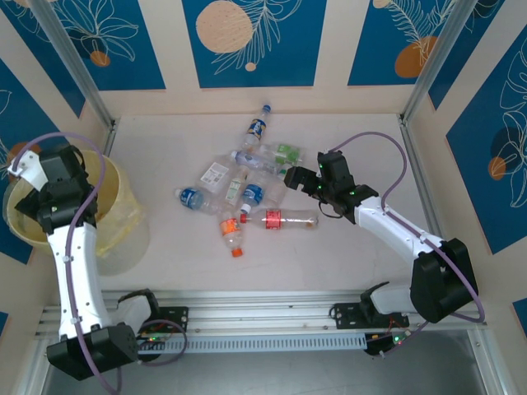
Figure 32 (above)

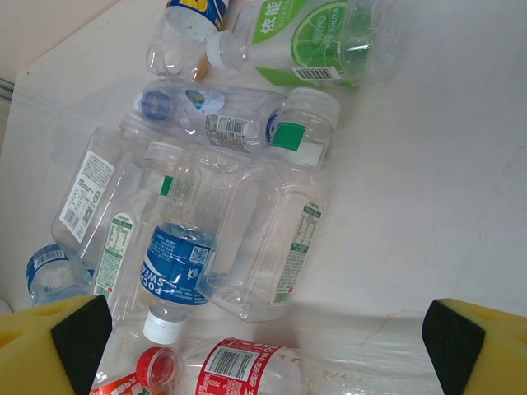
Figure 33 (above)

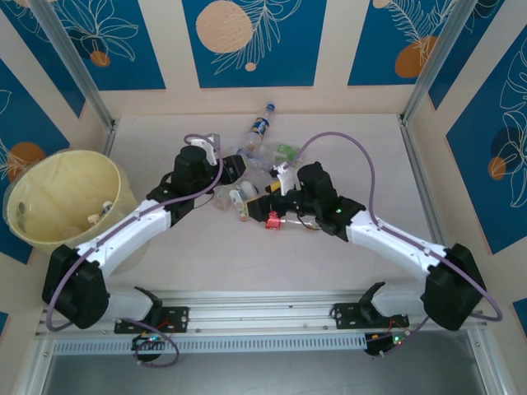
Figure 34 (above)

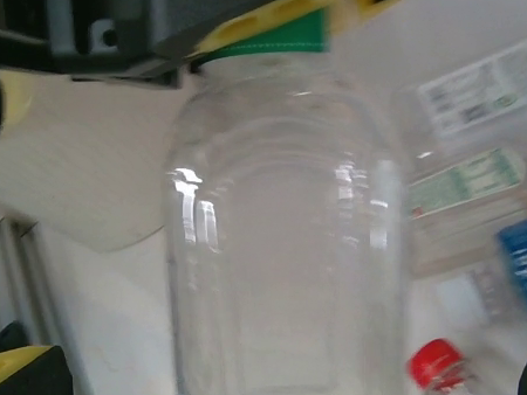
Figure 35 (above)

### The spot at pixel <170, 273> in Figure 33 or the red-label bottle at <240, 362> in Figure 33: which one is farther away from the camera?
The spot at pixel <170, 273> in Figure 33 is further.

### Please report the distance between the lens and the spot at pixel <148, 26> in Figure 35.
Roughly 3.5 inches from the viewpoint.

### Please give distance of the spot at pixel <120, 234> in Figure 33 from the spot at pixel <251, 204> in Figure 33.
Roughly 5.2 inches in a straight line.

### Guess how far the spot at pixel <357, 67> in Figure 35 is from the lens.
About 18.8 inches from the camera.

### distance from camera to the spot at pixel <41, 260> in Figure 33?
That's 13.4 inches.

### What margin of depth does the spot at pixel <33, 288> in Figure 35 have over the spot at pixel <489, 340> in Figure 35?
Around 10.3 inches deeper.

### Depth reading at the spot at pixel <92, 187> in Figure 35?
Somewhere near 16.5 inches.

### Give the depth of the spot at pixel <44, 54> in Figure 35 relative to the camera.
Depth: 4.0 inches.

